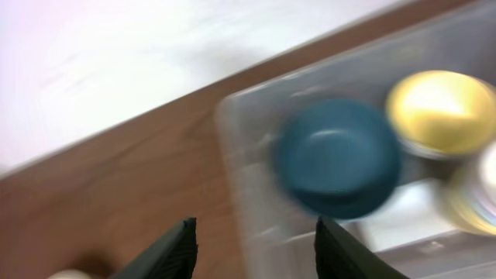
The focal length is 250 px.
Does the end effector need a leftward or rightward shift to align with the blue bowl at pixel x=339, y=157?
right
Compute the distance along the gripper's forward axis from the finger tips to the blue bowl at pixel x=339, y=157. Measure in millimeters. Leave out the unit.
239
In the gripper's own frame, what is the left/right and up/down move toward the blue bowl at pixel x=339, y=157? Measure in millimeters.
128 to the right; 108 down
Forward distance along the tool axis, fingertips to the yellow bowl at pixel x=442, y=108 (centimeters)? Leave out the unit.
26.7
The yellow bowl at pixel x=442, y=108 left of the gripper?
nope
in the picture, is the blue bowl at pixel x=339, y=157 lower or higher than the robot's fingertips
higher
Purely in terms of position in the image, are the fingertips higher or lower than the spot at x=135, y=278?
higher
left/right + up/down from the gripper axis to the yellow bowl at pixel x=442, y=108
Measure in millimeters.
273 to the right; 44 down
